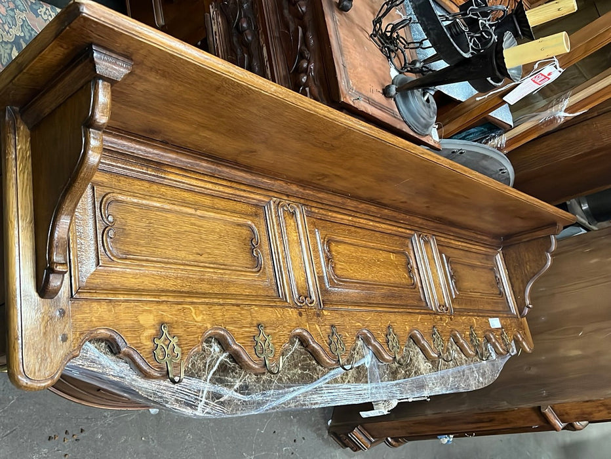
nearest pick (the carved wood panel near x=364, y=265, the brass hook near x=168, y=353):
the brass hook
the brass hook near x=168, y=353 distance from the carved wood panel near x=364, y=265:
2.1 feet
